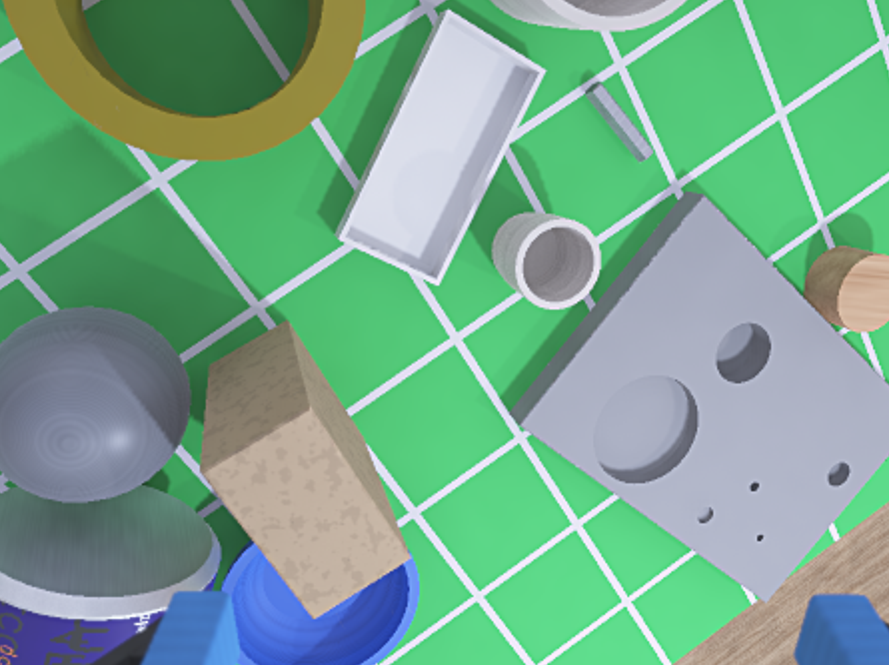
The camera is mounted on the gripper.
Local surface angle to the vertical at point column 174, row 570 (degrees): 0
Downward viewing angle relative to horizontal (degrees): 67
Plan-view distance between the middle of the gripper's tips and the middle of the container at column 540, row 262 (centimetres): 8.4
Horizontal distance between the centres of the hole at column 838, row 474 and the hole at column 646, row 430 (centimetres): 12.2
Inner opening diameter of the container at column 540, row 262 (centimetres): 3.0
